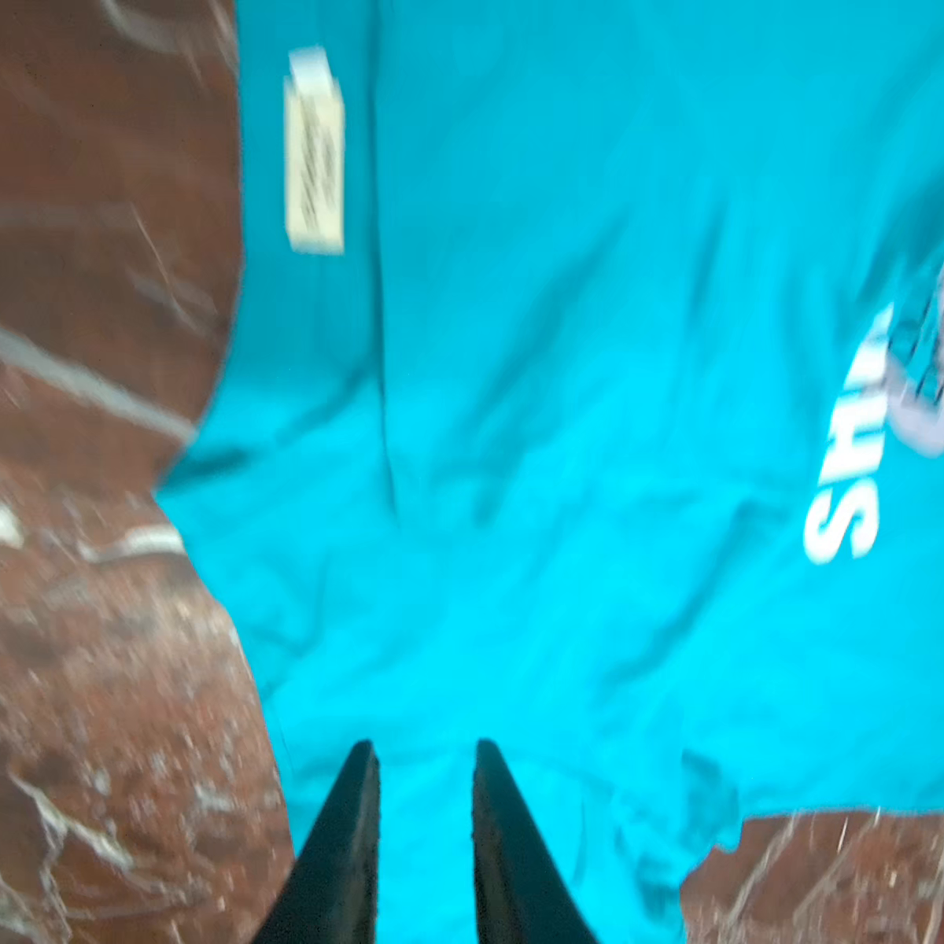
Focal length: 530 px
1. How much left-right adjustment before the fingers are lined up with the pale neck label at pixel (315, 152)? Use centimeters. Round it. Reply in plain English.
Centering the tool tip on the pale neck label at pixel (315, 152) calls for a sideways translation of 3 centimeters left.
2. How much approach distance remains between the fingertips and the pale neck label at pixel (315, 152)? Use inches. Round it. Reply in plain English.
Counting only the direction the gripper points, the pale neck label at pixel (315, 152) is ahead of the jaw tips by 5 inches.
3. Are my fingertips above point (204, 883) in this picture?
Yes.
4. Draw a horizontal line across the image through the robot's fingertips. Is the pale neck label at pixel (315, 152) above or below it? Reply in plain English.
In the image, the pale neck label at pixel (315, 152) is above the robot's fingertips.
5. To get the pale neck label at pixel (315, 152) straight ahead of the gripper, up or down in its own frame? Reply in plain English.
For pointing at the pale neck label at pixel (315, 152), the required vertical shift in gripper coordinates is up.
